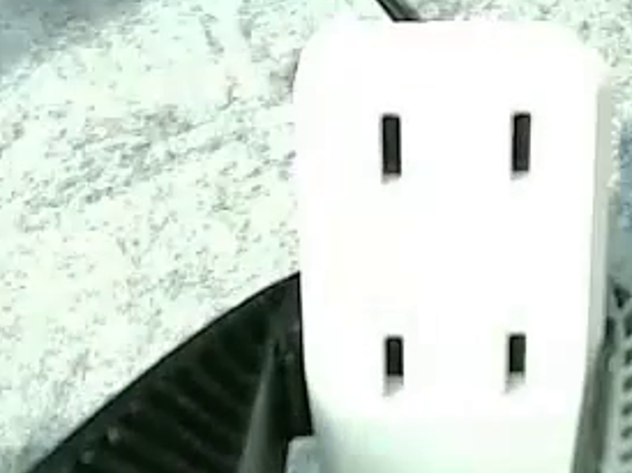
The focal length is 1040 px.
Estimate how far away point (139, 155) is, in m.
0.204
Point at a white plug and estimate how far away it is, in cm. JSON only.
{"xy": [453, 137], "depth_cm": 10.3}
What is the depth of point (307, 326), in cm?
11.1
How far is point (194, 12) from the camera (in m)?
0.199
